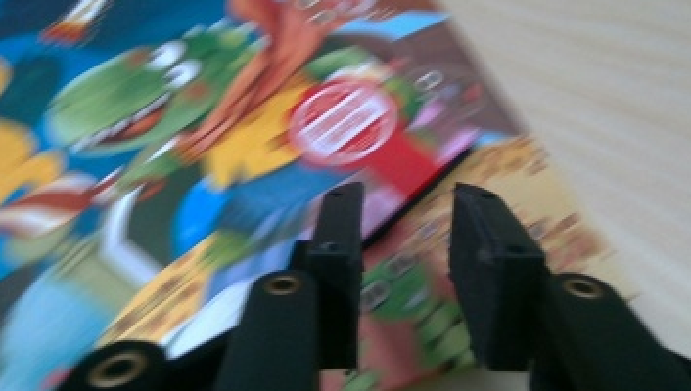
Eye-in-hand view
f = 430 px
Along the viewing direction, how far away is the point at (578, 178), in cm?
15.5 cm
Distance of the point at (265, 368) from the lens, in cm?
5.1 cm
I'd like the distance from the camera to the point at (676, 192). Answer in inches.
5.8 in
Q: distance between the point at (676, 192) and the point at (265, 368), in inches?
6.4 in
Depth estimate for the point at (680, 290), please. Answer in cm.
13.2 cm
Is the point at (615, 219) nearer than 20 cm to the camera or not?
Yes
